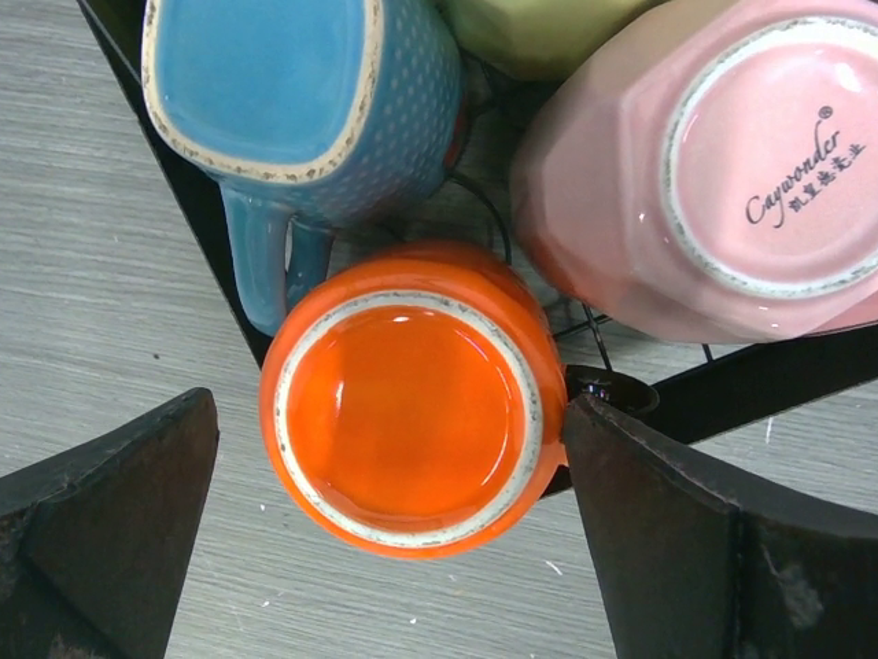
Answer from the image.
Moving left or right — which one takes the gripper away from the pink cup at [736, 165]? left
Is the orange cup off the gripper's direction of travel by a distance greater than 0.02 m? no
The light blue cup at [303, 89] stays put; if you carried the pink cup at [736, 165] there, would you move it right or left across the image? left
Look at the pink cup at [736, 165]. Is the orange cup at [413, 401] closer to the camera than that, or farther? farther
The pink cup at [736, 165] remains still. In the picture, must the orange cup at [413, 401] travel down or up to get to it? up
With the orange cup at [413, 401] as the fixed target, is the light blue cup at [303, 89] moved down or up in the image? down
